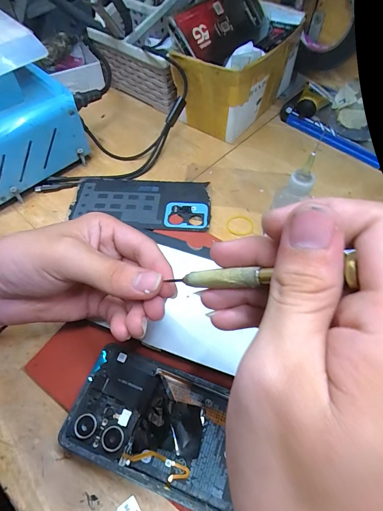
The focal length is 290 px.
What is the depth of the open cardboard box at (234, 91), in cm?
39.0
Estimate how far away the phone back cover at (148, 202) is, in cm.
33.1
